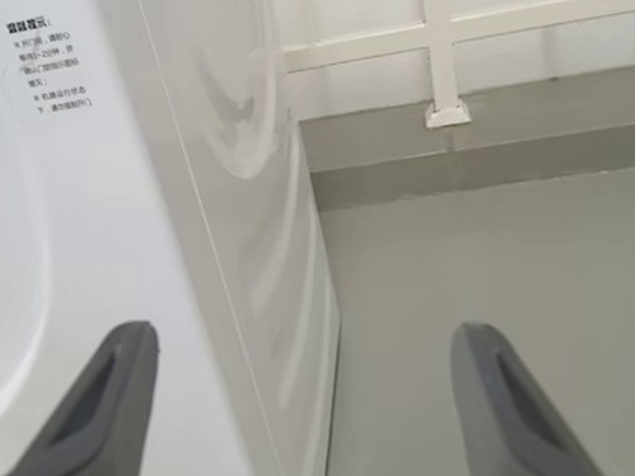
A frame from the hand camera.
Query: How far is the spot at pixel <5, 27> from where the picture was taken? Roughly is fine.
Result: 33 cm.
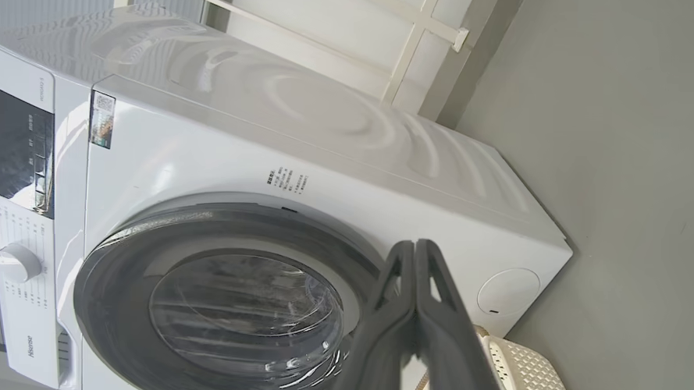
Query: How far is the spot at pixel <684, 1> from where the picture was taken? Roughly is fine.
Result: 48 cm.
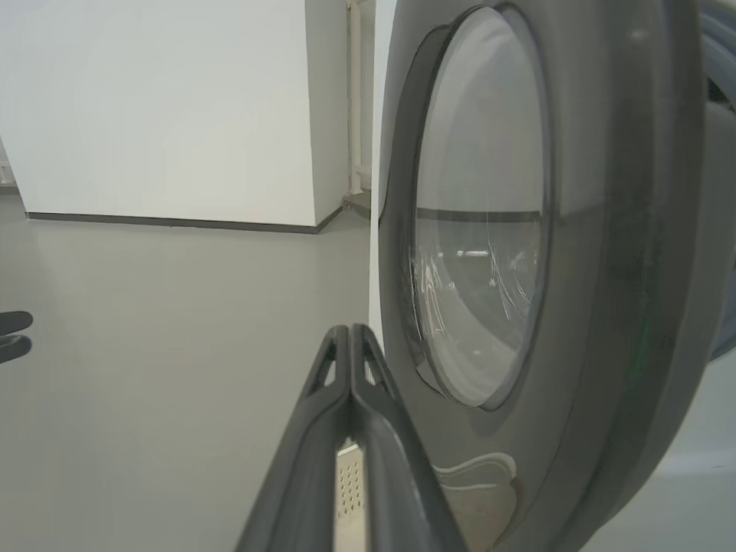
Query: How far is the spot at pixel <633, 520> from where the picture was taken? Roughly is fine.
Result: 33 cm.
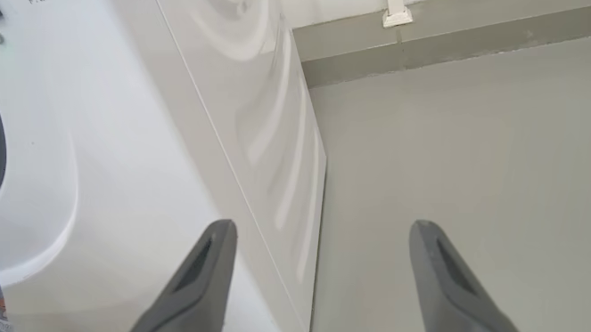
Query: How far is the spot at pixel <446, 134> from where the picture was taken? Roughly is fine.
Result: 80 cm.
